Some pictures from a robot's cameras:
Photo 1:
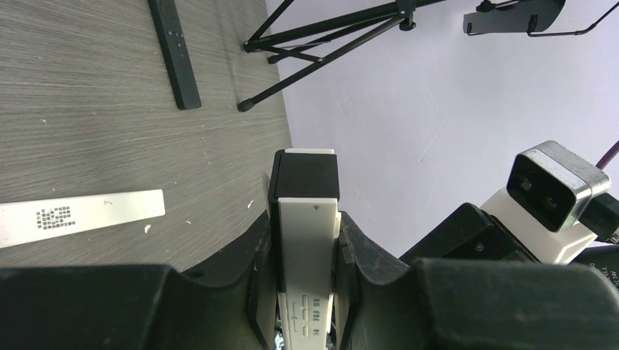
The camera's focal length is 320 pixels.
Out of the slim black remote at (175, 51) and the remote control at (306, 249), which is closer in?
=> The remote control.
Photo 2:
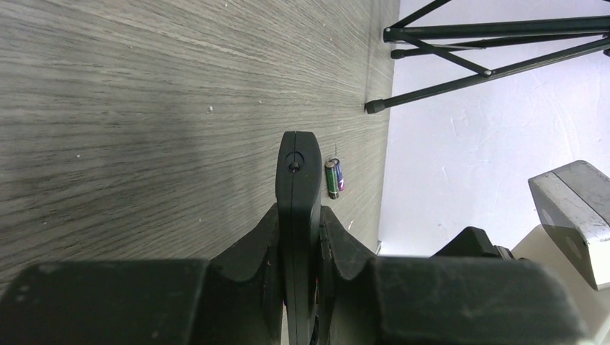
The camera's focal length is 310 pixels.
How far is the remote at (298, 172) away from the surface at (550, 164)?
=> 0.705 m.
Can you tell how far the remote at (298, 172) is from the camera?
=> 0.092 m.
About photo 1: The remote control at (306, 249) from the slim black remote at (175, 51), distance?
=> 0.367 m.
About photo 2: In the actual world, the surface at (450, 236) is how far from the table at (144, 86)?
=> 0.724 m.
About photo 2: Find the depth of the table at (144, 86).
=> 0.111 m.
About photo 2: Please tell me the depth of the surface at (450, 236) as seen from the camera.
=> 0.698 m.
